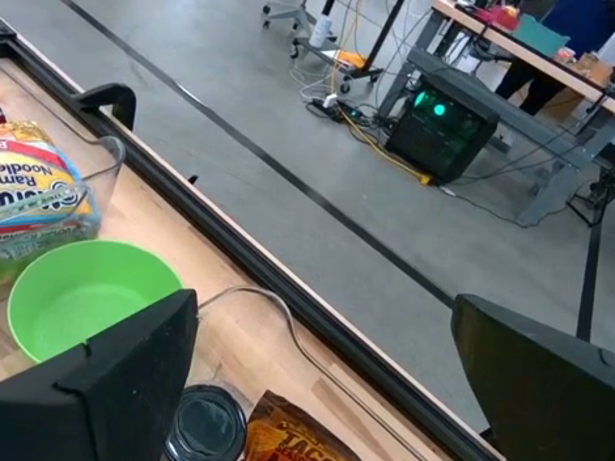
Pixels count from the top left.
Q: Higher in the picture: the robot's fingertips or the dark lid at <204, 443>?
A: In the picture, the robot's fingertips appear higher than the dark lid at <204, 443>.
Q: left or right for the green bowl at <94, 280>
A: The side of the gripper that the green bowl at <94, 280> is on is the left.
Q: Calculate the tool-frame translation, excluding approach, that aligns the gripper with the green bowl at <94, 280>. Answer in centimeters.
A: To line the gripper up with the green bowl at <94, 280> in its own frame, it should move 17.3 cm to the left and 10.4 cm down.
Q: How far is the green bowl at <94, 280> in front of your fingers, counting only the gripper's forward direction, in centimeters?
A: Counting only the direction the gripper points, the green bowl at <94, 280> is ahead of the jaw tips by 22.3 cm.
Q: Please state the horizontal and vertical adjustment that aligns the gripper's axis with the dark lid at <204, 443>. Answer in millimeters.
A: To center the dark lid at <204, 443> on the tool axis, the gripper moves 51 mm to the left and 109 mm down.
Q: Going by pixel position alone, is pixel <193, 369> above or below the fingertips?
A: In the image, pixel <193, 369> is below the fingertips.
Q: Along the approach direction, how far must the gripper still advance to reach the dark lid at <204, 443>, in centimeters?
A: Measured along the approach axis, the fingertips are short of the dark lid at <204, 443> by 6.0 cm.
